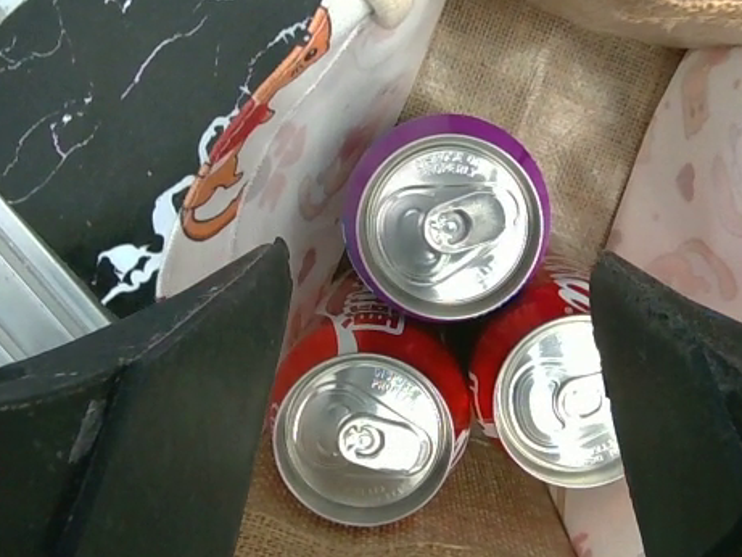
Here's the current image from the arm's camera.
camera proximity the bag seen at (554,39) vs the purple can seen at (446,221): purple can
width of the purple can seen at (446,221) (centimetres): 5.9
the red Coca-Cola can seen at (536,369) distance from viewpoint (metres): 0.184
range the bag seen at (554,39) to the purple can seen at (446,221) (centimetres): 13.8
